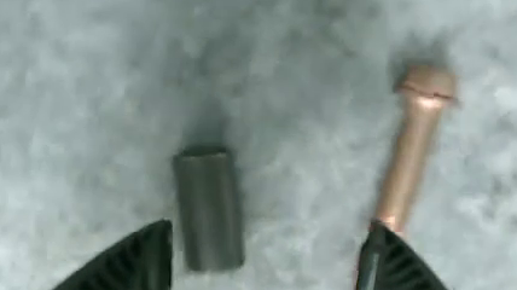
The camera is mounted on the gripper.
Please work out how wide the sleeve located at x=209, y=208 is. In centimeters, please.
1.8 cm
Estimate the physical length of the sleeve located at x=209, y=208 from the picture. In centimeters, please.
3.5 cm
Quick one: depth of the sleeve located at x=209, y=208 in centimeters?
14.7 cm
